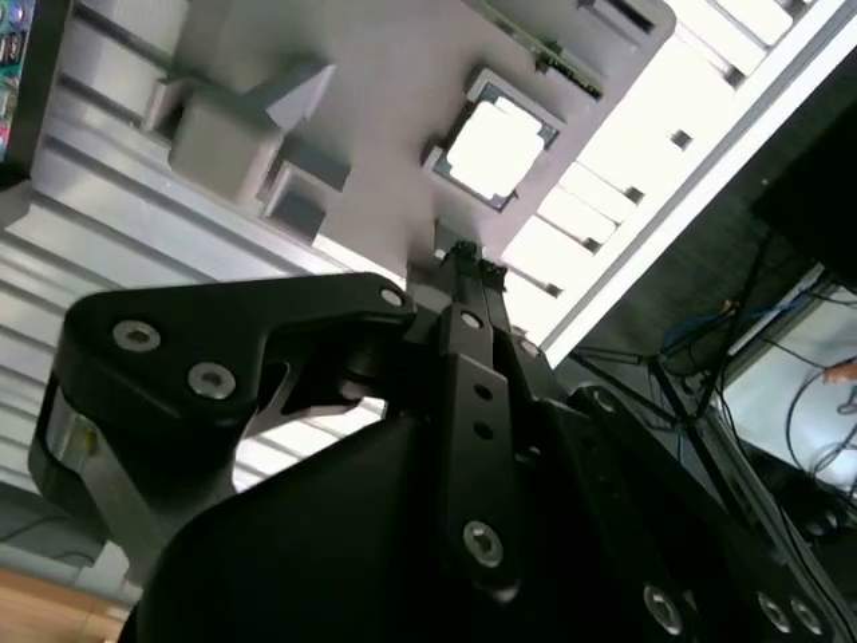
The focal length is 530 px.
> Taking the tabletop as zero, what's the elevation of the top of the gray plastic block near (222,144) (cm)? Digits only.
14.7
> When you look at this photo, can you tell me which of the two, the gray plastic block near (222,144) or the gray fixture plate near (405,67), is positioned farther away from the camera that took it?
gray fixture plate
